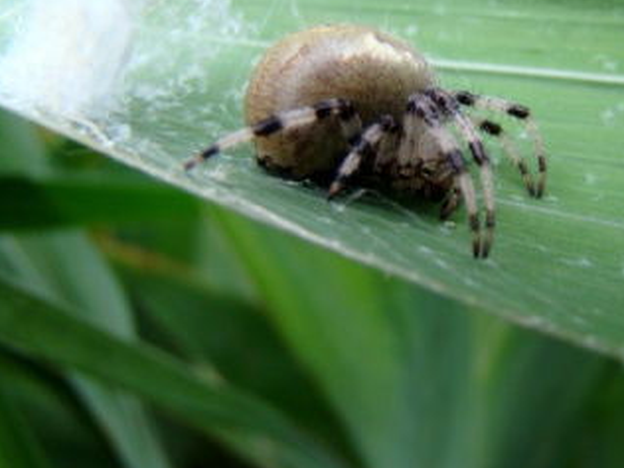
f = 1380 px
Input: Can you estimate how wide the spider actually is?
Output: Something like 0.012 m.
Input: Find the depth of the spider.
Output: 0.100 m from the camera.
